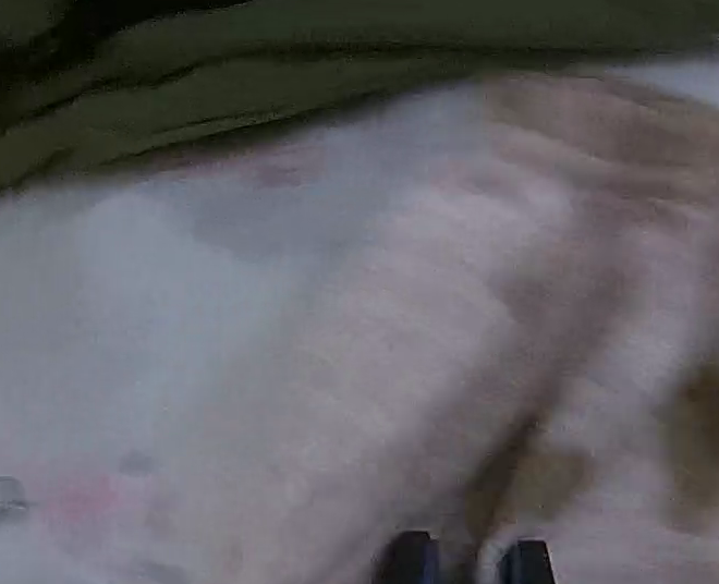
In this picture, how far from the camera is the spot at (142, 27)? Seen from the camera, the spot at (142, 27) lies at a depth of 136 mm.
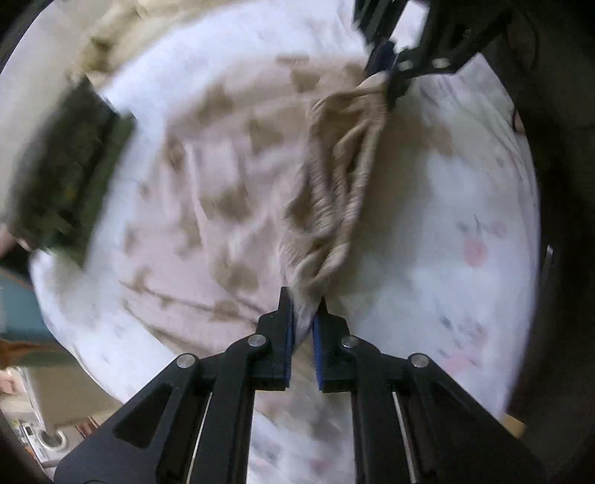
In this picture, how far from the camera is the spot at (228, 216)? Seen from the camera, the spot at (228, 216) lies at a depth of 185 mm.
